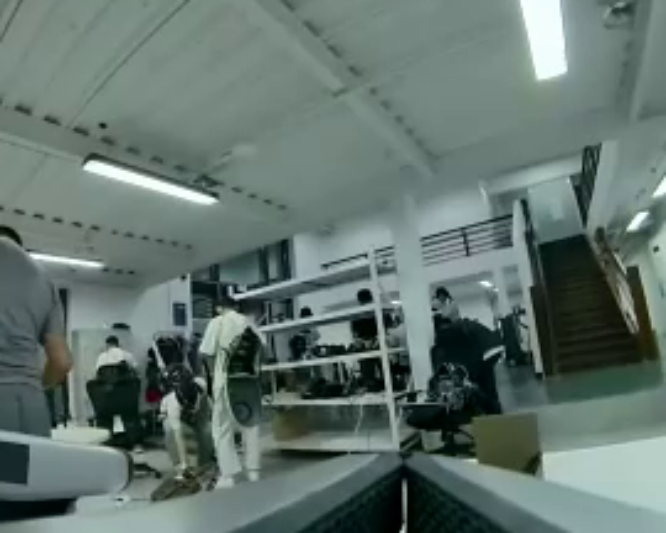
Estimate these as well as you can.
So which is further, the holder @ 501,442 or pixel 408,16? That's pixel 408,16.
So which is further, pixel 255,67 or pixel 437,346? That's pixel 437,346.
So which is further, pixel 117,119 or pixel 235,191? That's pixel 235,191.
